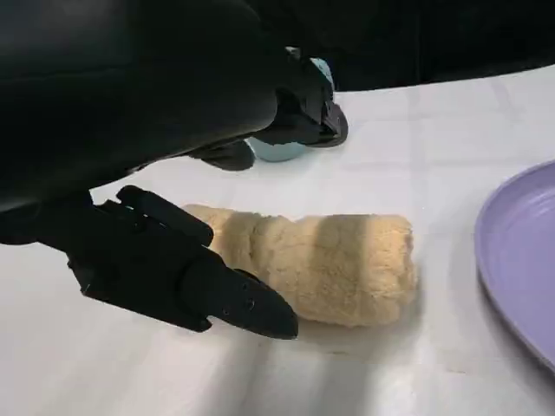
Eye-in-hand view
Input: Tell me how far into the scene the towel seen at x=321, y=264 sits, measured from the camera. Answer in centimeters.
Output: 18.2 centimeters
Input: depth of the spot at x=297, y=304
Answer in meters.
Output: 0.189 meters
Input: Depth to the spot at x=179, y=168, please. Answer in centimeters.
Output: 43.2 centimeters
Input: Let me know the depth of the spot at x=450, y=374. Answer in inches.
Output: 6.9 inches
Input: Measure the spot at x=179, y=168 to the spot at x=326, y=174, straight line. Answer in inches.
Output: 7.7 inches
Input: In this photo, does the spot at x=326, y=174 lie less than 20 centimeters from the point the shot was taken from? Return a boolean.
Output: false
